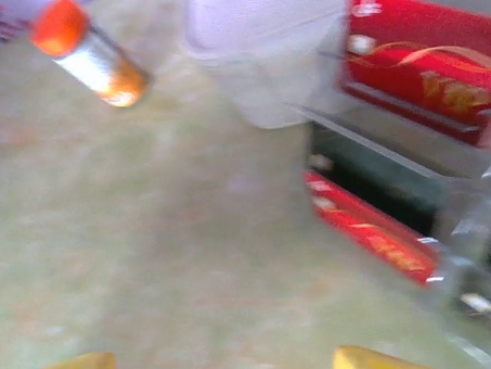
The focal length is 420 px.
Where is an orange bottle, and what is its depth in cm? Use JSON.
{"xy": [65, 35], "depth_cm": 36.4}
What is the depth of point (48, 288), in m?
0.411
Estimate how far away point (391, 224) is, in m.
0.216
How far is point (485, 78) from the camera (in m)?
0.177
